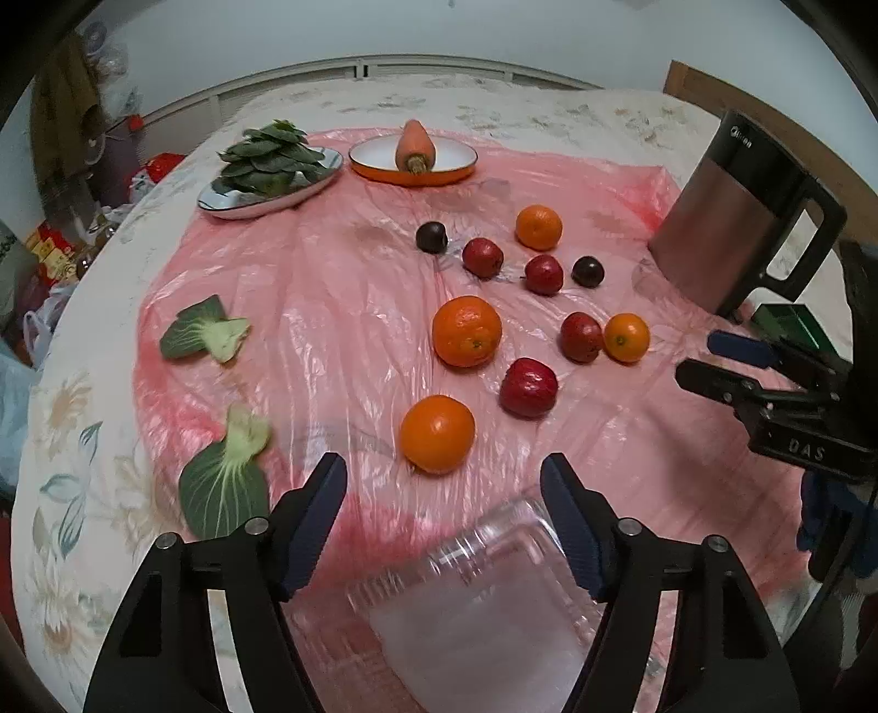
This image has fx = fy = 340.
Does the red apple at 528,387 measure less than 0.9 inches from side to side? no
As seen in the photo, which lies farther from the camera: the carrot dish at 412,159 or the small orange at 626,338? carrot dish
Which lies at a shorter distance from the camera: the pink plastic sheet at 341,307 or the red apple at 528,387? red apple
